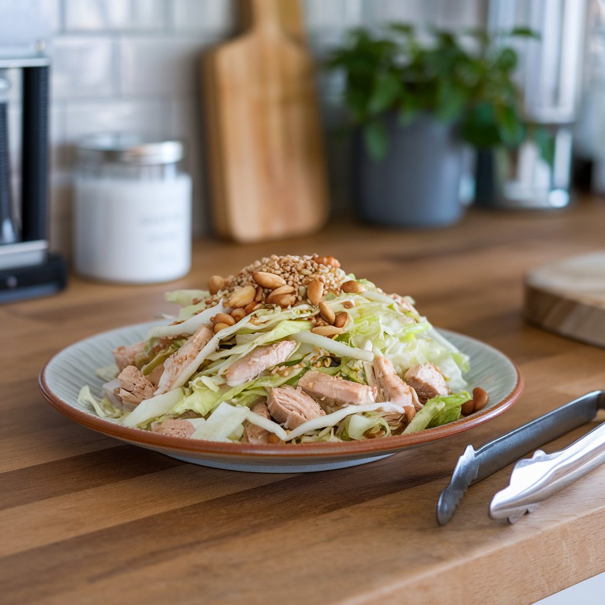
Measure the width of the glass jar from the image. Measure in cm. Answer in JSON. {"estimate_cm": 10.1}
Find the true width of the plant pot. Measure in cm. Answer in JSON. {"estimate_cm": 14.0}
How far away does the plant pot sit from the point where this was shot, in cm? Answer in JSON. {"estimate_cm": 145.2}
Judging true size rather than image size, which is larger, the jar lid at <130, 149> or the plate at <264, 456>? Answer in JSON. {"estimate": "plate"}
